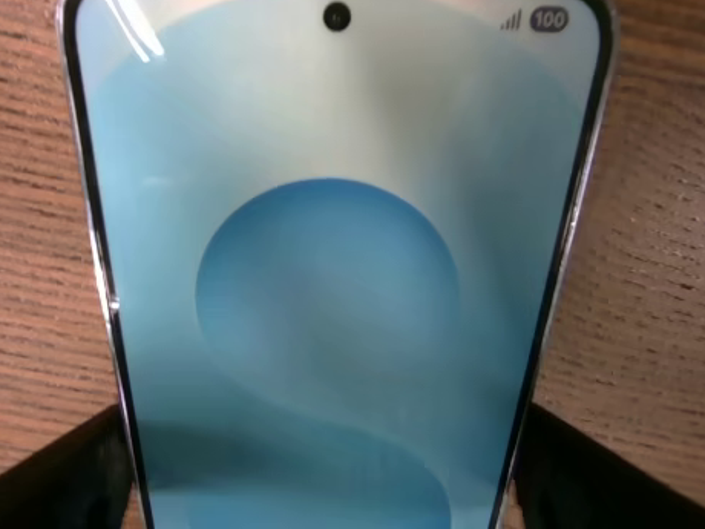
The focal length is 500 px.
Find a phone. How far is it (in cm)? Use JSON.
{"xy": [334, 124], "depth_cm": 6.6}
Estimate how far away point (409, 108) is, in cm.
6.5
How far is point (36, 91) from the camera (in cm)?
7.4
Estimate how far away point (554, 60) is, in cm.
6.3
